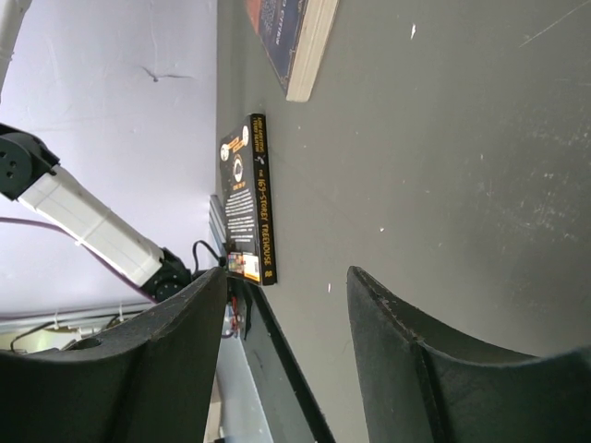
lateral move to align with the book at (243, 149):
left: 5.9 cm
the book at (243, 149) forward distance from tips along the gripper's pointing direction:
27.2 cm
